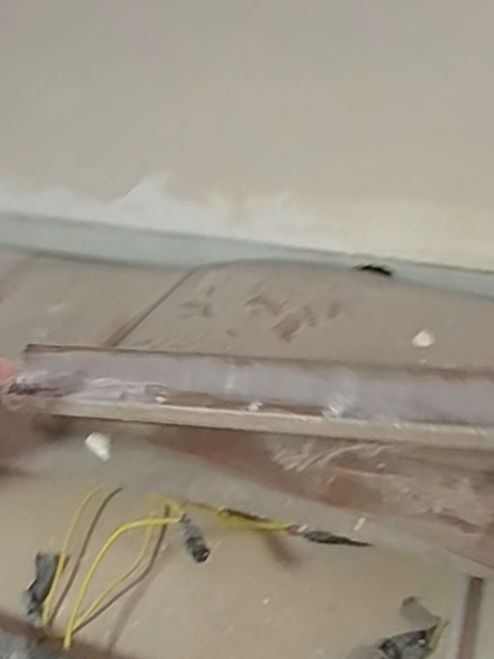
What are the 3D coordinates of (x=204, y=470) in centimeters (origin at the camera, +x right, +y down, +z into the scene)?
(-2.8, 9.4, 42.6)

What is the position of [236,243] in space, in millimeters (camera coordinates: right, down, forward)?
(-10, -85, 662)

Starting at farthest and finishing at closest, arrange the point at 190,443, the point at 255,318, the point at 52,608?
1. the point at 255,318
2. the point at 190,443
3. the point at 52,608

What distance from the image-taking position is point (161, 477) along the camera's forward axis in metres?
0.431

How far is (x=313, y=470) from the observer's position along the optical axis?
416mm

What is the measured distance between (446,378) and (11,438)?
12.90 inches

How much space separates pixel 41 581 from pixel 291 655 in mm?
165

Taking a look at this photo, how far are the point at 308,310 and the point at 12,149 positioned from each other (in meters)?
0.352

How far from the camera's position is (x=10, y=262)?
0.739 m

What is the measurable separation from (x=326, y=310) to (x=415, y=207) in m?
0.151

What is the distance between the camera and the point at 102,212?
0.703 m

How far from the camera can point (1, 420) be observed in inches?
19.84

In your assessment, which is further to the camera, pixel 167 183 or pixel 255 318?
pixel 167 183

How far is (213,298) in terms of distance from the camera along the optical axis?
610mm

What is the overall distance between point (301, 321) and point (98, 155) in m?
0.267

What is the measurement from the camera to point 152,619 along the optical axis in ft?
1.281

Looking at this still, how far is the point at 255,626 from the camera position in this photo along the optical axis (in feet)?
1.258

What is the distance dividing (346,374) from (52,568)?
22.8 cm

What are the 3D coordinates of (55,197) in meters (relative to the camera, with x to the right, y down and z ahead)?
(-0.205, -0.141, 0.712)

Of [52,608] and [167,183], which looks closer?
[52,608]

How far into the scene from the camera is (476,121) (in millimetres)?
595

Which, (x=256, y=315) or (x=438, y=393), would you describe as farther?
(x=256, y=315)

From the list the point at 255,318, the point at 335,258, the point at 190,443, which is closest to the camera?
the point at 190,443
